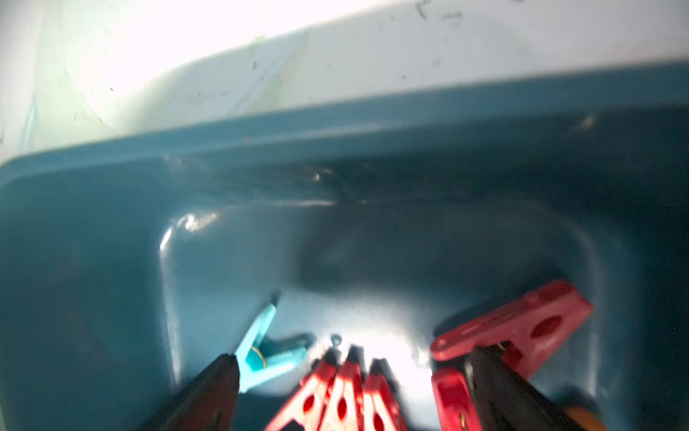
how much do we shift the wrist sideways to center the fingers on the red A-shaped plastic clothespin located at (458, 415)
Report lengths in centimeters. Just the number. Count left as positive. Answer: -4
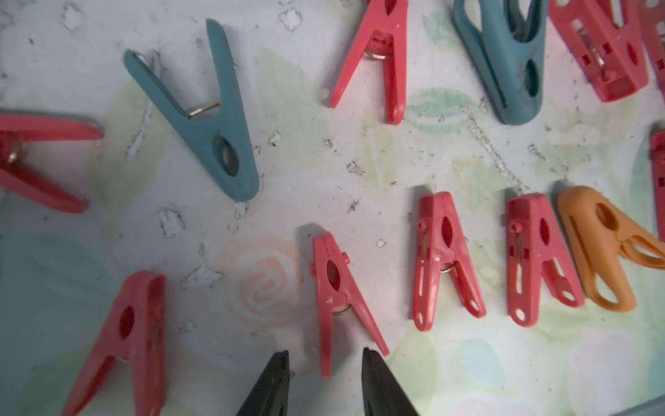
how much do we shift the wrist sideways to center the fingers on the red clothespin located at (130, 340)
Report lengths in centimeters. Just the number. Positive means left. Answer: +7
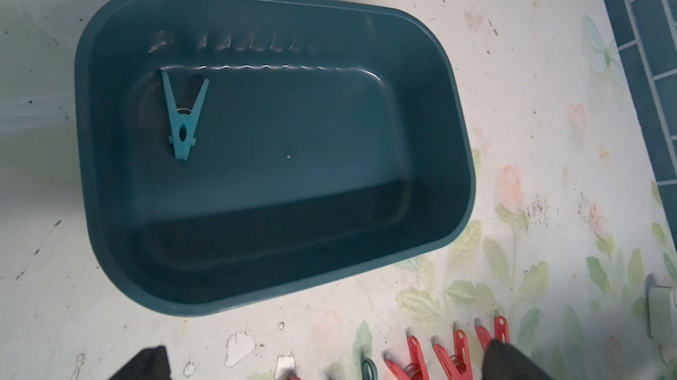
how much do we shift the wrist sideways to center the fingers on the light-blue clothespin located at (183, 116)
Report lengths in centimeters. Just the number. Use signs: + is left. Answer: +10
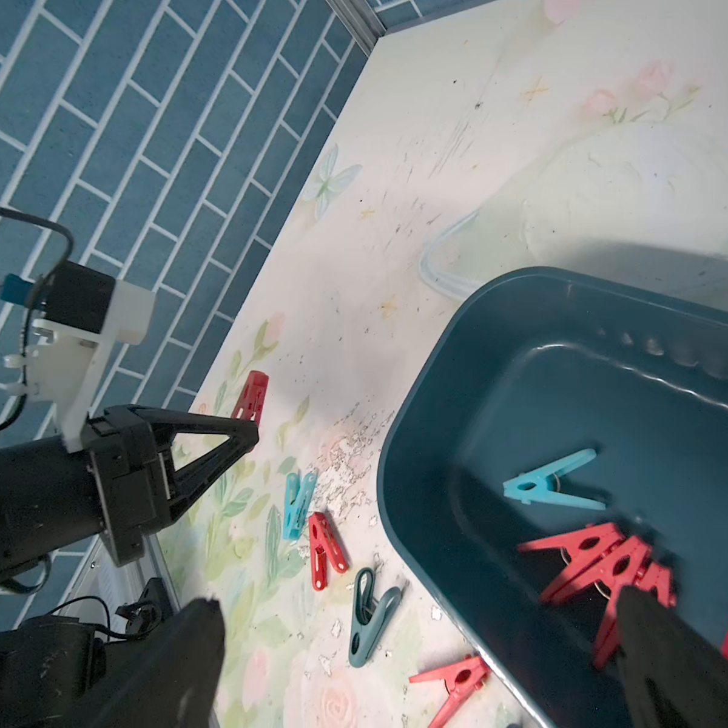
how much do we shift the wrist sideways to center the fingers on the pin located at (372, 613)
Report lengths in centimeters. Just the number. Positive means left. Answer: +3
